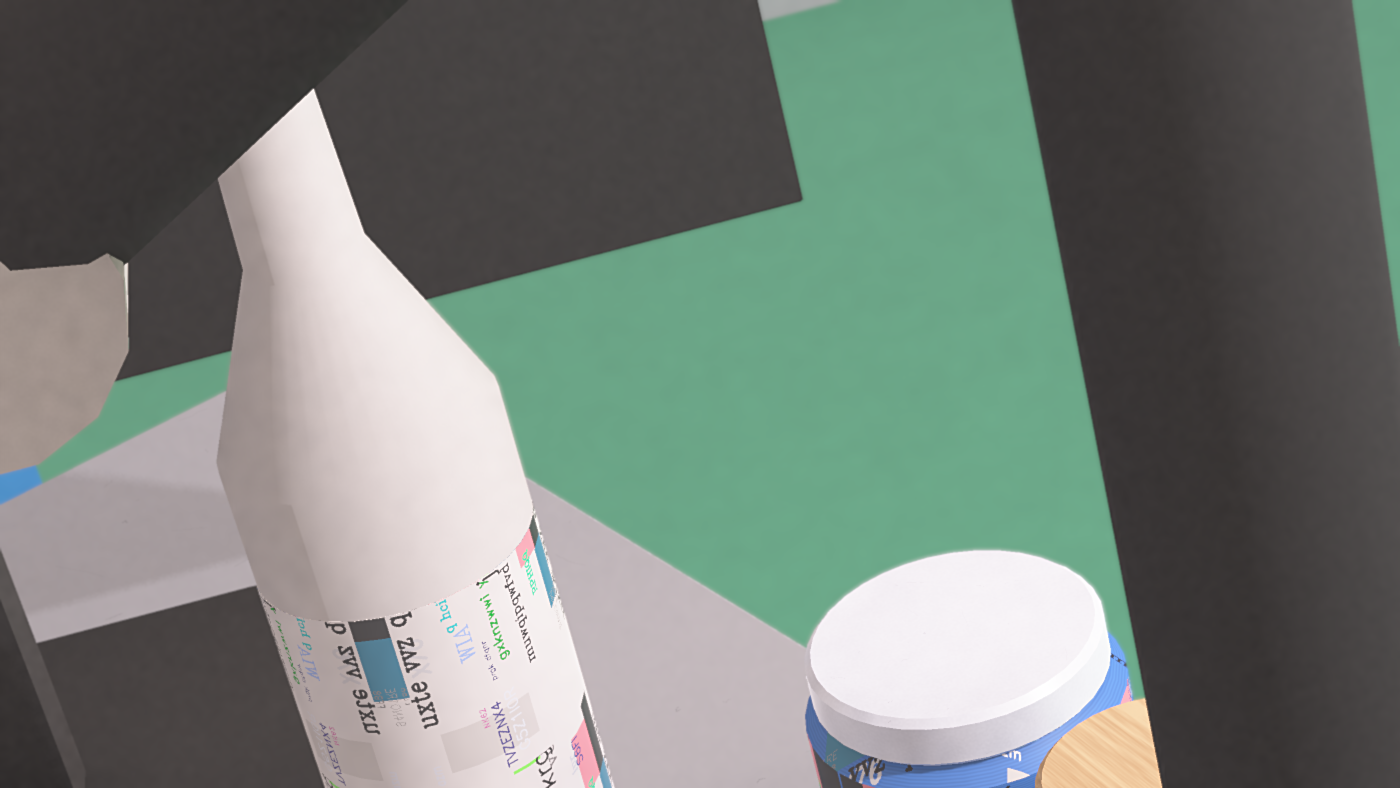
Distance of the jar seen at <957, 673> from the lens? Tell me briefly. About 854 mm from the camera.
What's the difference between how far the point at <978, 316> is and how far the point at <1375, 183> is from the camera? Answer in a sentence. It's 2286 mm farther away.
How far does the camera sit from the bottle seen at <386, 504>? Answer in a sentence. That's 831 mm.
Give me the range from the camera to the point at <1223, 609>. Tell me briefly. Approximately 543 mm.
From this vantage point, how far off is the point at <1206, 557>? Tell me briefly. 539 mm, roughly.
